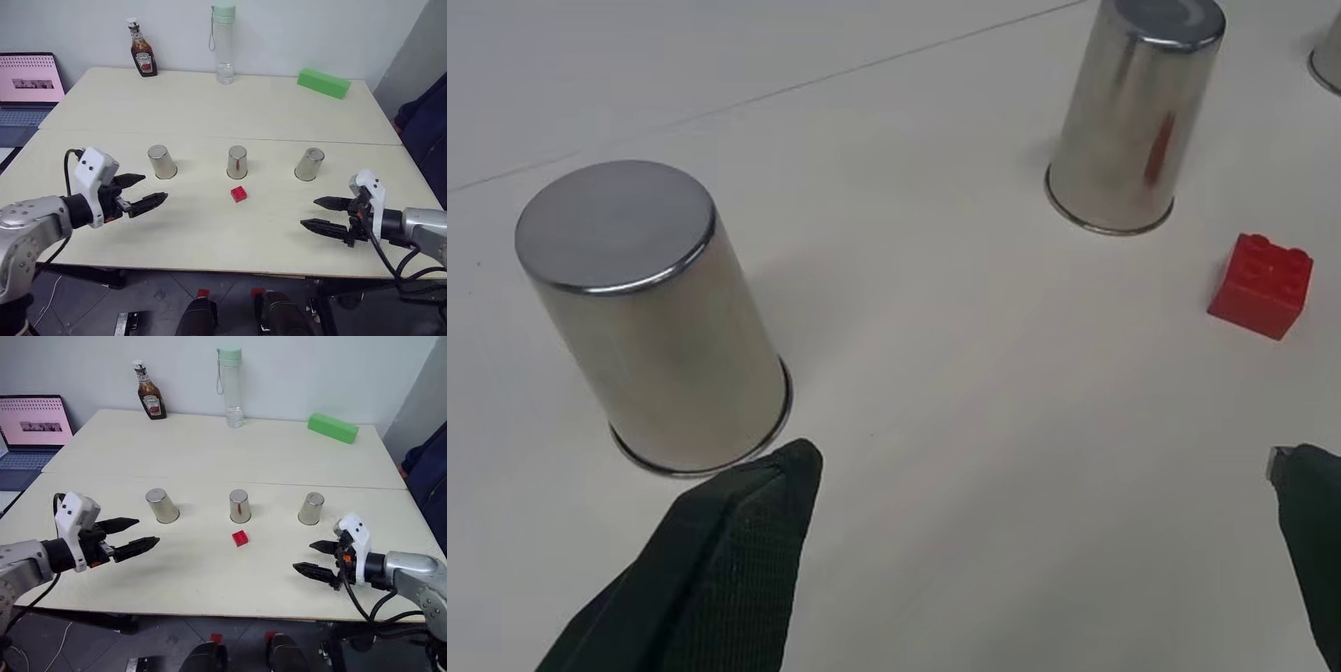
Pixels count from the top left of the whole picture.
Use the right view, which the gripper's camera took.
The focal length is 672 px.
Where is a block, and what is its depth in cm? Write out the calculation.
Pixel: (1260, 282)
Edge pixels: (1248, 328), (1279, 247)
Apparent span = √((1279 − 1248)² + (328 − 247)²) = 87 px
Physical span ≈ 3.4 cm
Distance = focal length × physical span / apparent span = 672 × 3.4 / 87 = 26.3 cm
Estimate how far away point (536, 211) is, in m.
0.17
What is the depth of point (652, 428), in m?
0.21
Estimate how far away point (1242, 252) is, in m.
0.26
